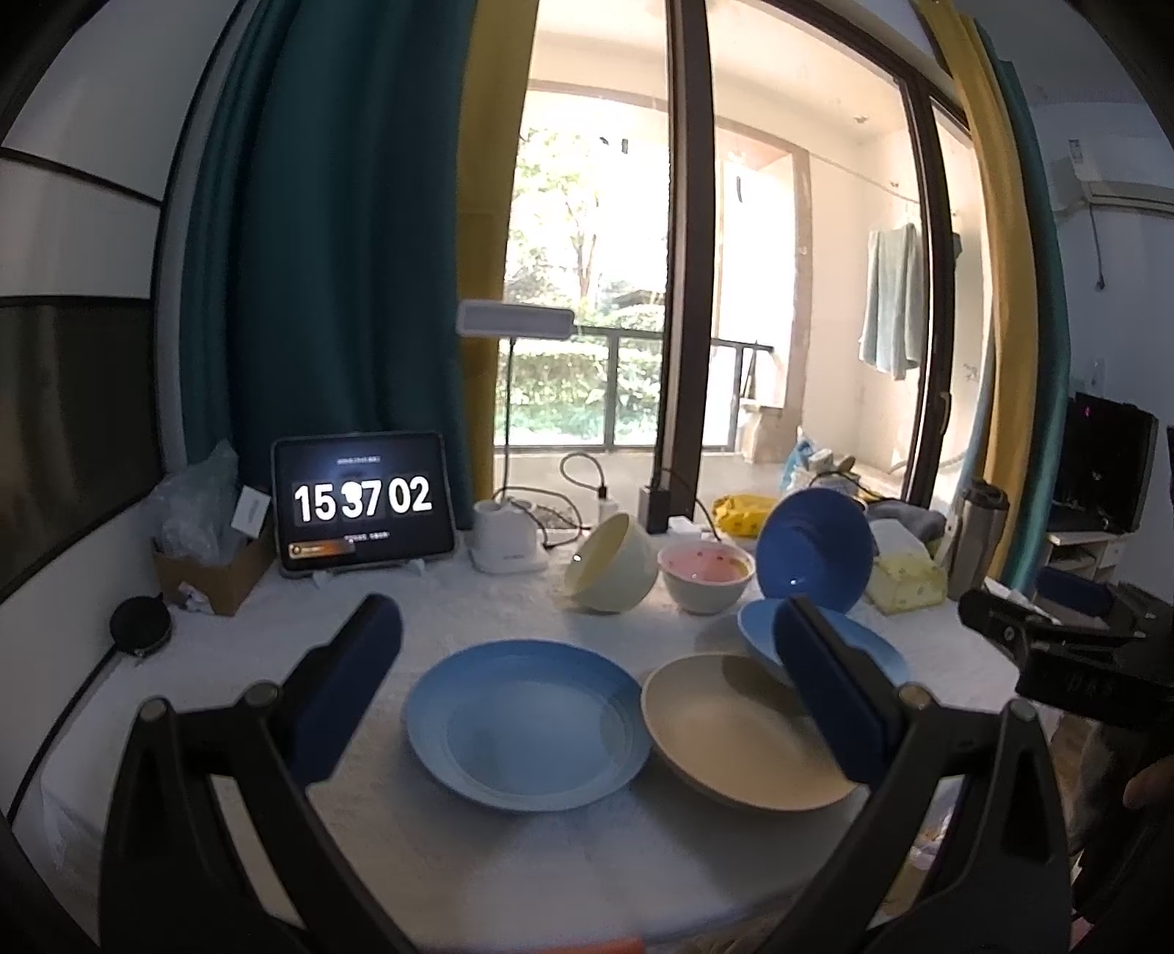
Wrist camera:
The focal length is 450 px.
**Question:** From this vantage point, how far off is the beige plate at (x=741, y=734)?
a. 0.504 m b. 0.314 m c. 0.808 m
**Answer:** b

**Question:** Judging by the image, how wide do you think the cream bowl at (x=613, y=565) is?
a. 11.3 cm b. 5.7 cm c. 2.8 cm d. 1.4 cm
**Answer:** a

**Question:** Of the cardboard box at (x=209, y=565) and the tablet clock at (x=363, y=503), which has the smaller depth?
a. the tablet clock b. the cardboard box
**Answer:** b

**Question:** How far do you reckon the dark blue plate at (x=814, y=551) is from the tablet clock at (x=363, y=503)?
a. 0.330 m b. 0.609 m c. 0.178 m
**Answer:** b

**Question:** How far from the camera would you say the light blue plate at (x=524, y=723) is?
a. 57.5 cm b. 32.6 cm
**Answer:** b

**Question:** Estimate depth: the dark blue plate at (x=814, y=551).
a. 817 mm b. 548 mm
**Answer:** b

